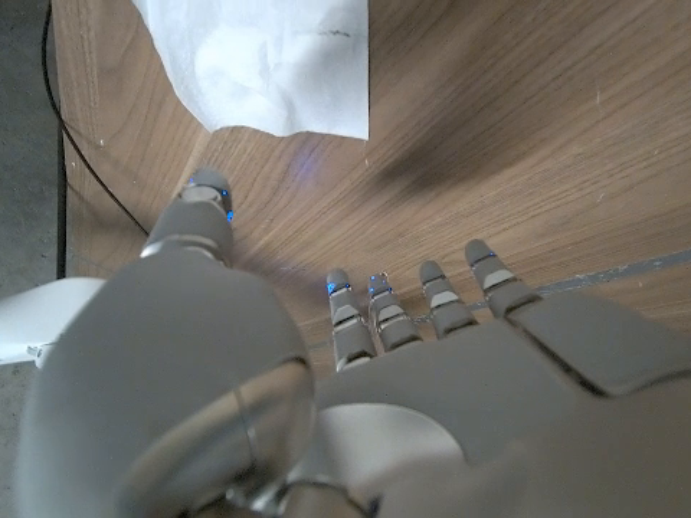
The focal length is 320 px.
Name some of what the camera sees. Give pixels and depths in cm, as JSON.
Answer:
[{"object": "tissue", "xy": [271, 58], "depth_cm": 21.2}]

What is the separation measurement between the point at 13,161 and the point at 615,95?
121.6cm

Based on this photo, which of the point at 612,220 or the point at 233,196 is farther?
the point at 233,196

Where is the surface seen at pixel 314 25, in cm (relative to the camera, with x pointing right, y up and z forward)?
(-1.8, 12.6, 19.2)

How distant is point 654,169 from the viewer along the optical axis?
8.25 inches

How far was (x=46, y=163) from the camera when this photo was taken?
35.43 inches

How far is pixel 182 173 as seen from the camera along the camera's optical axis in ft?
1.112

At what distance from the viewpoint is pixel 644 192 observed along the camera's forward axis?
225 millimetres

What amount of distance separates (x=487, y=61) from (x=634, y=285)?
0.270m

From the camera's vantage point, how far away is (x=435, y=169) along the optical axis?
255mm

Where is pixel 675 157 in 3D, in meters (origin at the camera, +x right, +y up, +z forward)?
(0.214, 0.060, 0.200)

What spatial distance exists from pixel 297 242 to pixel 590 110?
295 millimetres

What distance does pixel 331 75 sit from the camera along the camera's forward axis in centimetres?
21.2

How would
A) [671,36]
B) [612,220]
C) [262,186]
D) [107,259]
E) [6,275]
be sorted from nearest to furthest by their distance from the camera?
[671,36] → [612,220] → [262,186] → [107,259] → [6,275]

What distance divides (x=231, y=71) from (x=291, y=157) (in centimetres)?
7.6

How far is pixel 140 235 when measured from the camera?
47.9cm

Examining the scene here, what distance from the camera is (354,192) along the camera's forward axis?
0.977ft
